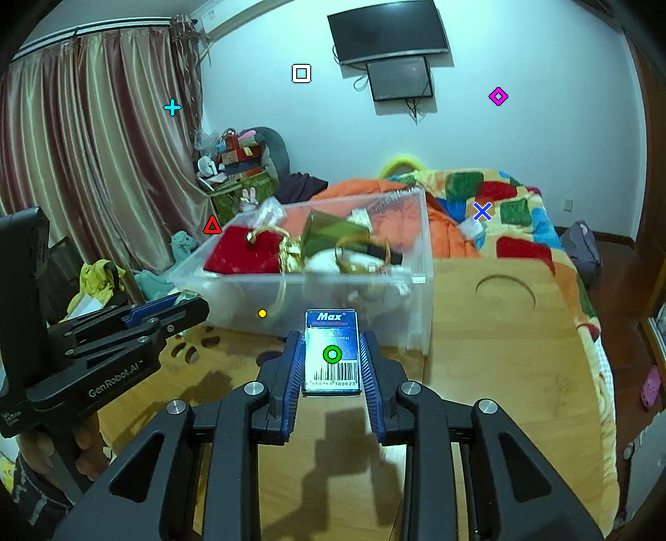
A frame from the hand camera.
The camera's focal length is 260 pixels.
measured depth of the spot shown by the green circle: 0.11m
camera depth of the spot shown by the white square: 1.44m
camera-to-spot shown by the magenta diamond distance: 1.06m
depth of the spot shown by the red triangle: 1.88m
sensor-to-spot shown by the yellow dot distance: 0.22m
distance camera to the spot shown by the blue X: 0.66m
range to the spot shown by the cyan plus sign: 1.47m
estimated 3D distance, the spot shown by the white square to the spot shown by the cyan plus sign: 1.08m
